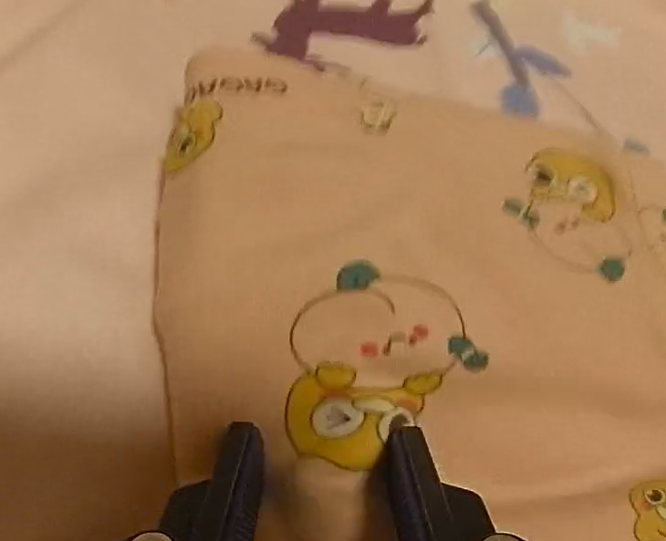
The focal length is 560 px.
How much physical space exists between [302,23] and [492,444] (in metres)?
0.182

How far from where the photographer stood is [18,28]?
0.175 m

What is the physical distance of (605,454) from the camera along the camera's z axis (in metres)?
0.124

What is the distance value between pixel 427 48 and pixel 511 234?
0.121 m

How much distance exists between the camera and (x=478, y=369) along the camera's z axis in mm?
125

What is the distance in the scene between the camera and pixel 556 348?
132 mm

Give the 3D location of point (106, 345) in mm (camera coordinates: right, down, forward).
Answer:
(-54, 17, 126)

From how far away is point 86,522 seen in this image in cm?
10.3

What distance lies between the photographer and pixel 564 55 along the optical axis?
0.263 m

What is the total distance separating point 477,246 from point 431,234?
1.3 cm

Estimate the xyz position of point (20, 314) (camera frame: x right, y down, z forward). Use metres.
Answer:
(-0.077, 0.010, 0.123)

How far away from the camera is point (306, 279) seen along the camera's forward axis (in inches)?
5.05

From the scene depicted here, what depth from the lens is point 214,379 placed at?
4.62 inches

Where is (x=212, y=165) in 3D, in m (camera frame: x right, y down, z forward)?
(-0.032, -0.028, 0.144)

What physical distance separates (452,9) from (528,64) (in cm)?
4.7

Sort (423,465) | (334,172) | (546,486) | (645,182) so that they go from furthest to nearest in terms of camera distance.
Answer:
(645,182), (334,172), (546,486), (423,465)

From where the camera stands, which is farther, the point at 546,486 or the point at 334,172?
the point at 334,172

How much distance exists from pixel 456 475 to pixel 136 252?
0.315 feet

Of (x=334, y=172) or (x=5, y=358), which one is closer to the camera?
(x=5, y=358)

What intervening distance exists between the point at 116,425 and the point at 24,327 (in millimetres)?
34

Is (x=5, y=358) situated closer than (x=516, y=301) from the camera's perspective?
Yes

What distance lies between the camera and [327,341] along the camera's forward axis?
0.399 feet

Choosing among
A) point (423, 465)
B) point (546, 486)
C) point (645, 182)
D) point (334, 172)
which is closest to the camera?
point (423, 465)
